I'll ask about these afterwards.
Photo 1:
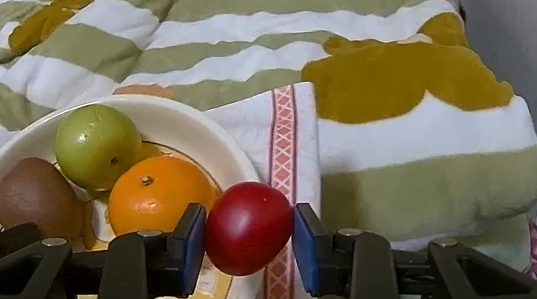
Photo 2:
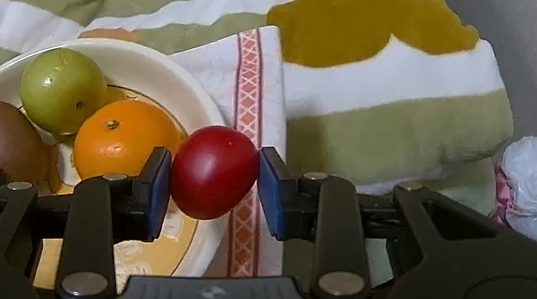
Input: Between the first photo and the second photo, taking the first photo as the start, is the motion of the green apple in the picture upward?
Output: yes
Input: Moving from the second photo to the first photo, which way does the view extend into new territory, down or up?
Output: up
